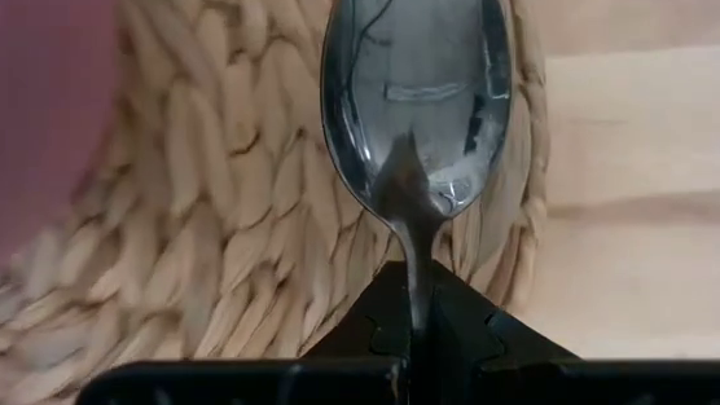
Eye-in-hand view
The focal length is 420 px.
The photo places pixel <341, 110> at a depth of 3.8 in.
From the lens, the shiny metal spoon @ <417, 87> is about 3.7 in away.
Pixel <606, 311> sits 5.3 in from the camera.
Pixel <275, 128> and pixel <43, 304> are 4.0 in apart.
